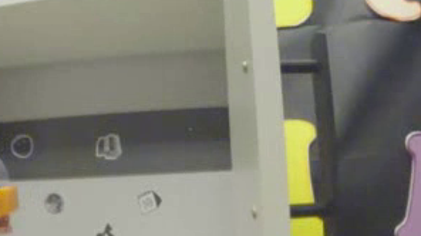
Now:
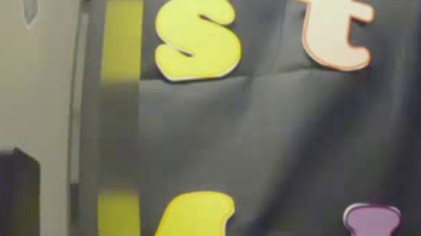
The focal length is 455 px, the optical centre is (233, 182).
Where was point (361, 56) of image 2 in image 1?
[415, 9]
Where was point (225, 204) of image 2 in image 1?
[308, 130]
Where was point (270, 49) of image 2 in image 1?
[337, 2]
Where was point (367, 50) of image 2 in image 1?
[420, 4]
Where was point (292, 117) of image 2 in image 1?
[359, 59]
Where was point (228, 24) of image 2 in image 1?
out of view
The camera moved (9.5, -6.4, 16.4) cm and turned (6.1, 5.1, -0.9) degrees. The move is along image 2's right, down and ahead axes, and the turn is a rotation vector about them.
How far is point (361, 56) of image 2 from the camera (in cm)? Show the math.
Same point in image 1: (415, 9)
Lens distortion: too large to triangulate
Depth by eye ≈ 93.3 cm
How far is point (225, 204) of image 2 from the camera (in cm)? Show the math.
Same point in image 1: (308, 130)
Lens distortion: too large to triangulate
Depth by eye ≈ 86.1 cm
